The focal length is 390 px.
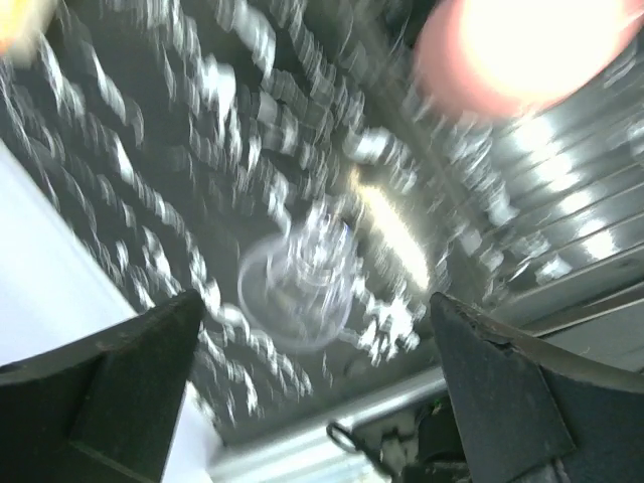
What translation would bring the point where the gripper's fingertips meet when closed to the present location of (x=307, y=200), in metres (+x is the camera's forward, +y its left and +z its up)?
(0.194, 0.012, 0.058)

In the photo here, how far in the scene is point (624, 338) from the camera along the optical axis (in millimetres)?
315

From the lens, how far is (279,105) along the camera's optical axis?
0.321 metres

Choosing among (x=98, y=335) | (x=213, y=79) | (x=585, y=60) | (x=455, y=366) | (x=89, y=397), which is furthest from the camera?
(x=213, y=79)

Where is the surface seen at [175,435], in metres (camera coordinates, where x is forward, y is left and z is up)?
(0.477, 0.181, -0.233)

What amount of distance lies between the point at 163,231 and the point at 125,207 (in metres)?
0.046

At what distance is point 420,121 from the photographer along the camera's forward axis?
0.985 ft

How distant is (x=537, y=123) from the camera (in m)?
0.282

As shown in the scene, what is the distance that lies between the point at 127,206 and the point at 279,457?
326 mm

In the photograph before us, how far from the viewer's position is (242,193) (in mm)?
355

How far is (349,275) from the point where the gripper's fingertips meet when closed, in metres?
0.209

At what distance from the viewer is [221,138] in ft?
1.125

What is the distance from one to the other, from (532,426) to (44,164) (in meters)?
0.473

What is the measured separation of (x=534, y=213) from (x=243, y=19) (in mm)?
274

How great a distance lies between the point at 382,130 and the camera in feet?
1.014

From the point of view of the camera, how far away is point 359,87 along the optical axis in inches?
11.91

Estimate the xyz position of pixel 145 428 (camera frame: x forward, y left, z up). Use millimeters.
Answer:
(95, 43, -45)

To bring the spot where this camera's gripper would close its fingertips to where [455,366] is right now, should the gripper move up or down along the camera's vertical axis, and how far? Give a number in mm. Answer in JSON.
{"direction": "down", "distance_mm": 17}

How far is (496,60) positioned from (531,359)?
0.115m

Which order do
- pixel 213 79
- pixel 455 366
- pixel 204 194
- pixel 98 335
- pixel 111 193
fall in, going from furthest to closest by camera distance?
1. pixel 111 193
2. pixel 204 194
3. pixel 213 79
4. pixel 455 366
5. pixel 98 335

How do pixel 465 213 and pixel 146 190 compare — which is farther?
pixel 146 190

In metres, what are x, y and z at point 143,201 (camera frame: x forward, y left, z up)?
(0.383, 0.177, 0.043)

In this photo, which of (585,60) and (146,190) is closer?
(585,60)

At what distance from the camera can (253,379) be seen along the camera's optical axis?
1.393ft

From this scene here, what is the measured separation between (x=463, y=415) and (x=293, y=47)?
0.941 ft

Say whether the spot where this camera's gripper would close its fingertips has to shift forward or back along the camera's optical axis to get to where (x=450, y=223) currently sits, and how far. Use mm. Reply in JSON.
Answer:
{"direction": "forward", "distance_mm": 171}

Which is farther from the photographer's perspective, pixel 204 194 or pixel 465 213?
pixel 204 194
